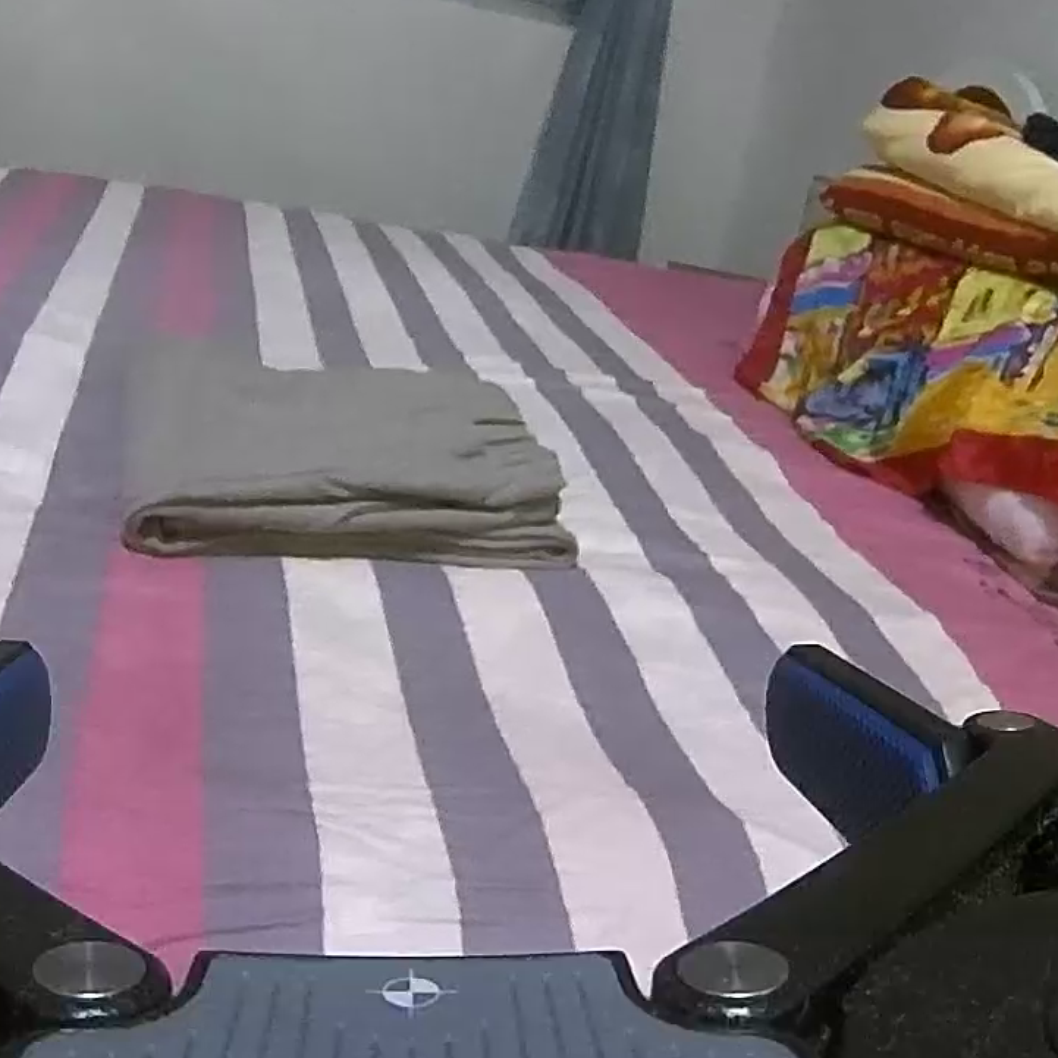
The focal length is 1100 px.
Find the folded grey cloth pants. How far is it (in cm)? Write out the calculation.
Location: (342, 464)
Edges: (125, 447), (557, 458)
Size in the image = sqrt((557 - 125)^2 + (458 - 447)^2) = 432 px
Real size ≈ 29.4 cm
Depth = focal length * real size / size in the image = 1100 * 29.4 / 432 = 74.9 cm
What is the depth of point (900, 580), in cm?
79.6
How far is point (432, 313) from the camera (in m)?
1.223
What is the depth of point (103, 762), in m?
0.431
